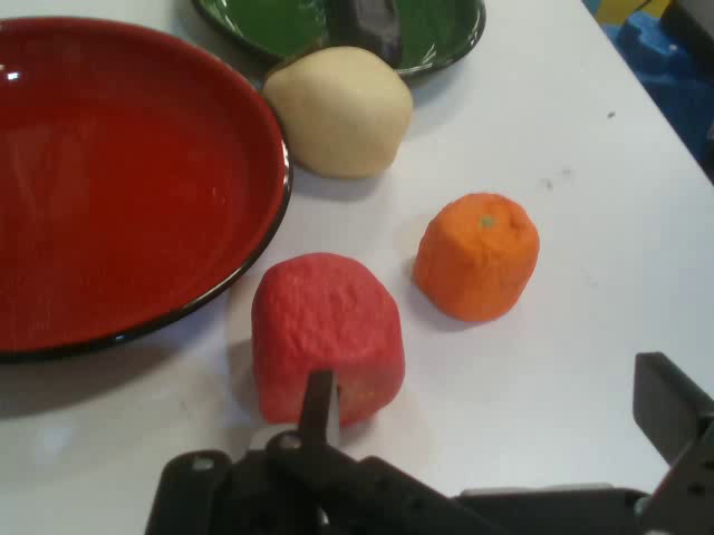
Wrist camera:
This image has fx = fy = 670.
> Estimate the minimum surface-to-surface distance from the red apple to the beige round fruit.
10.5cm
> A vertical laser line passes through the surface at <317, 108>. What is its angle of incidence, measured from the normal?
64 degrees
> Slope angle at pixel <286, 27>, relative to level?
2 degrees
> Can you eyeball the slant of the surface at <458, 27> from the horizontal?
51 degrees
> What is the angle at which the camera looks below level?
49 degrees
